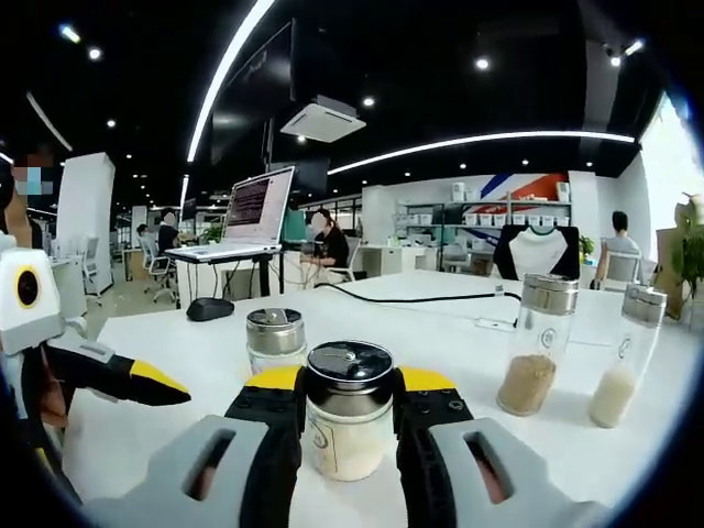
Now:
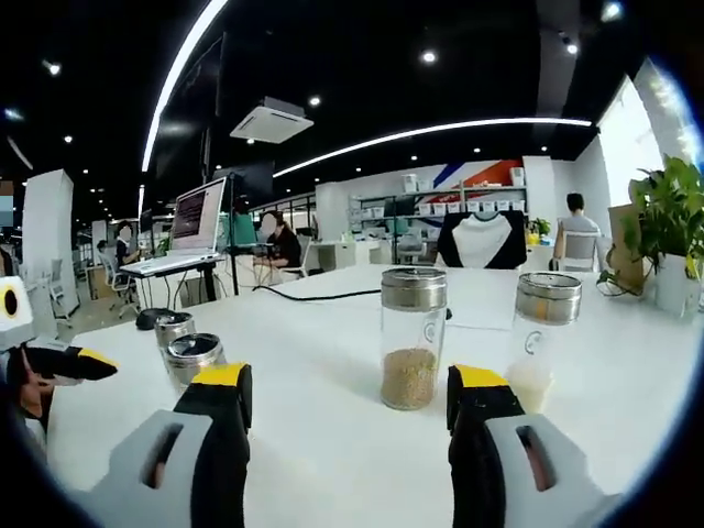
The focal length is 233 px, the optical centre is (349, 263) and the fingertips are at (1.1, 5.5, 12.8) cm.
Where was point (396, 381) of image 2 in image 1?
[522, 385]
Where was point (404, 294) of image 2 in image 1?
[542, 295]
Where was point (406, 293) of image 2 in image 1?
[544, 294]
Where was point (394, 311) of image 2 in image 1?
[534, 313]
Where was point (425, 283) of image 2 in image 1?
[563, 286]
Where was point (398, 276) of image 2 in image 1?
[540, 277]
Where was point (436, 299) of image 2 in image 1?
[570, 303]
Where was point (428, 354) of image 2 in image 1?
[547, 360]
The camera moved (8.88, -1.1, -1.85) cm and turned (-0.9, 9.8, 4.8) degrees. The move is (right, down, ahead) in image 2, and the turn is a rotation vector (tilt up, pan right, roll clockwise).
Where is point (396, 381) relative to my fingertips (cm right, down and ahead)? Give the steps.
In image 1: (522, 385)
Lens distortion: too large to triangulate
Depth ≈ 17.5 cm
Right of the camera ≈ 3.9 cm
Down from the camera ≈ 9.9 cm
From the fingertips = (right, down, depth) - fingertips = (3.9, 9.9, 17.5) - (1.1, 5.5, 12.8) = (2.8, 4.4, 4.7) cm
Between the fingers? no
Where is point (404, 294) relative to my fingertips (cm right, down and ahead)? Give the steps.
In image 1: (542, 295)
Lens distortion: too large to triangulate
Depth ≈ 16.3 cm
Right of the camera = (x - centre x) · depth / focal length = (404 - 349) · 16.3 / 233 = 3.8 cm
Down from the camera = (y - centre y) · depth / focal length = (294 - 263) · 16.3 / 233 = 2.2 cm
From the fingertips = (right, down, depth) - fingertips = (3.8, 2.2, 16.3) - (1.1, 5.5, 12.8) = (2.7, -3.3, 3.5) cm
Between the fingers? no
